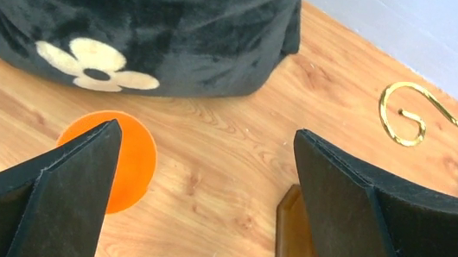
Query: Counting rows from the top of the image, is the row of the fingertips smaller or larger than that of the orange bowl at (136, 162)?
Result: The row number is smaller for the fingertips.
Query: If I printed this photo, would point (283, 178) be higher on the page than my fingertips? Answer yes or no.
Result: No.
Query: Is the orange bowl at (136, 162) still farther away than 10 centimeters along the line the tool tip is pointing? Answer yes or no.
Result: No.
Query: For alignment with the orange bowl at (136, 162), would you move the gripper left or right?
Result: For the orange bowl at (136, 162), it's left.
